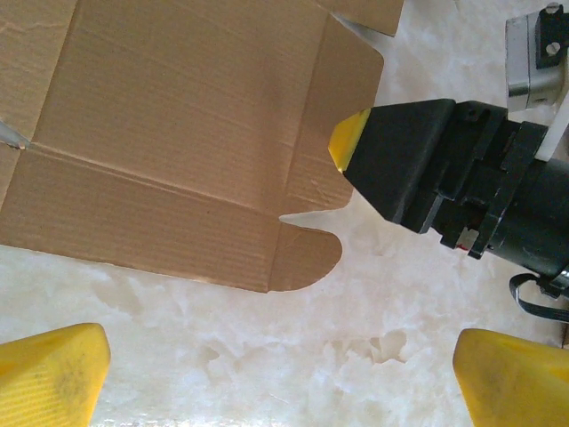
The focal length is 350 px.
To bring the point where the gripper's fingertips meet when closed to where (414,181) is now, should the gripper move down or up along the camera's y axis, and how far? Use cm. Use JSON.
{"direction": "up", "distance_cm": 5.0}

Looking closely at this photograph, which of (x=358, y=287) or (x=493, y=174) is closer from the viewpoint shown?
(x=493, y=174)

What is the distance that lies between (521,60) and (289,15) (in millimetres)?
142

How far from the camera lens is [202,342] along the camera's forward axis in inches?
8.30

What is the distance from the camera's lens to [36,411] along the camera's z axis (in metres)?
0.068

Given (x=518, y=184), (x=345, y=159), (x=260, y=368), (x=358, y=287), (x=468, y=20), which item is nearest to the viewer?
(x=518, y=184)

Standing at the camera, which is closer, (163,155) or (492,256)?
(163,155)

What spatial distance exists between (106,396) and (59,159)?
0.420ft

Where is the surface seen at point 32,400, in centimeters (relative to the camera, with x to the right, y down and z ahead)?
(-4.8, 3.6, 6.7)

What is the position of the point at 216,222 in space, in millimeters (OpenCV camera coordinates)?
(-38, 4, 214)

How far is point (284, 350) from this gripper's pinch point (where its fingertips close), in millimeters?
154

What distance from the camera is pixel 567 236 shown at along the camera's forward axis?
147mm

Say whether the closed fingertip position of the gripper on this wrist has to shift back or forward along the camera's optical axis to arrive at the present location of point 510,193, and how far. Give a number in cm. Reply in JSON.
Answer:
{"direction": "forward", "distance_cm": 5.3}

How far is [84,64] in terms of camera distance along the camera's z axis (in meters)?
0.180

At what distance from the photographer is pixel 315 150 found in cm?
24.5

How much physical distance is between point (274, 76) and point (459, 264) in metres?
0.234

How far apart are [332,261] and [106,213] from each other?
0.496 feet

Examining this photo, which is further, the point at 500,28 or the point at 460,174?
the point at 500,28

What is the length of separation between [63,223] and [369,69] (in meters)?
0.232

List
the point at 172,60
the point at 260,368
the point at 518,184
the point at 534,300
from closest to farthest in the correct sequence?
the point at 518,184, the point at 172,60, the point at 260,368, the point at 534,300

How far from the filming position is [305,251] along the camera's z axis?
9.57 inches

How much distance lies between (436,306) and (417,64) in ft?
0.681

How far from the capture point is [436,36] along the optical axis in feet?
0.984

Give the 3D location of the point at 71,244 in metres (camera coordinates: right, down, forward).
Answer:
(-0.107, 0.014, 0.179)

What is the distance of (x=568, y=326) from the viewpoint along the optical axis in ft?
1.336

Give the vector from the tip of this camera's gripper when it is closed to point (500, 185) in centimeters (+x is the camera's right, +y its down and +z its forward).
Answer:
(9.4, -4.7, 5.4)

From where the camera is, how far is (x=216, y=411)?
216 millimetres
